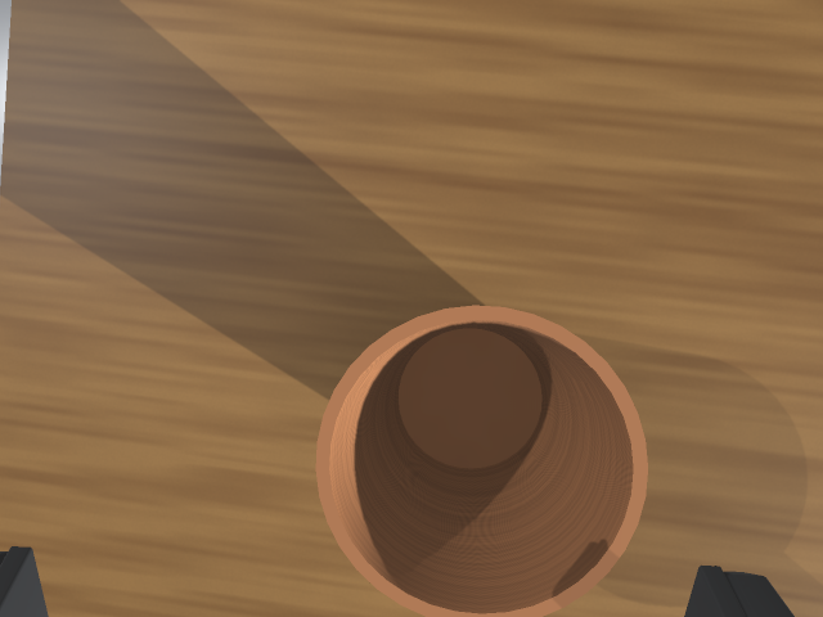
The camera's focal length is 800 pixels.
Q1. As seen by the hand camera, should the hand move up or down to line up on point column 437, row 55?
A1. Up

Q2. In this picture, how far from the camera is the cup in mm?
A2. About 244 millimeters

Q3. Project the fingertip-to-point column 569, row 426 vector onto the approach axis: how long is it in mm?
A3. About 112 millimeters

